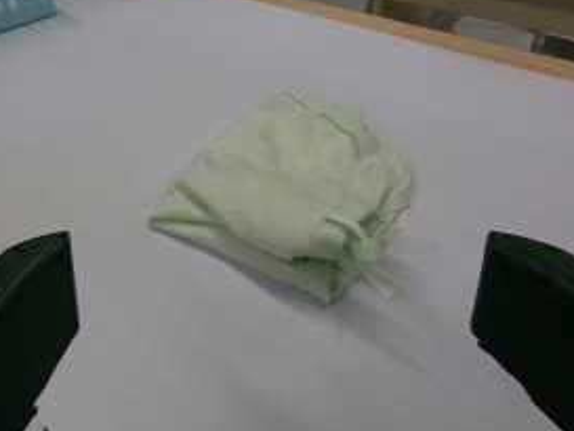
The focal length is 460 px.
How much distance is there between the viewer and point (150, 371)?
6.32 inches

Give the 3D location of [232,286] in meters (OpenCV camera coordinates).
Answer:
(-0.024, 0.030, 0.193)

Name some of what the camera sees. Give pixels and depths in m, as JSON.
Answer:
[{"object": "loose strap", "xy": [364, 255], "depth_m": 0.178}]

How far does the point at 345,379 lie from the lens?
166 millimetres

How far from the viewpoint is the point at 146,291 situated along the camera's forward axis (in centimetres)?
18.7

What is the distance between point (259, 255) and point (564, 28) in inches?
53.08

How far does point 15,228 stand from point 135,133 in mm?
97

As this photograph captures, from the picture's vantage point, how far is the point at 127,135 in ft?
0.897

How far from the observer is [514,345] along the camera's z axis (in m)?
0.090

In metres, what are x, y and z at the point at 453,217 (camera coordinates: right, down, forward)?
(0.081, 0.001, 0.237)

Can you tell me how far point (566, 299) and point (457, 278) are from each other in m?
0.132

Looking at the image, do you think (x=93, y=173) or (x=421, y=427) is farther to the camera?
(x=93, y=173)

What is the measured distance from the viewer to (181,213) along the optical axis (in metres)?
0.208

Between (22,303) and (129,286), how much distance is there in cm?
12.4

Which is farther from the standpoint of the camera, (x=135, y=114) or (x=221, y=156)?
(x=135, y=114)

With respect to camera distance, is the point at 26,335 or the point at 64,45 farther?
the point at 64,45

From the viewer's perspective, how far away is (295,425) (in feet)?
0.498

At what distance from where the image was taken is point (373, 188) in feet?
0.769
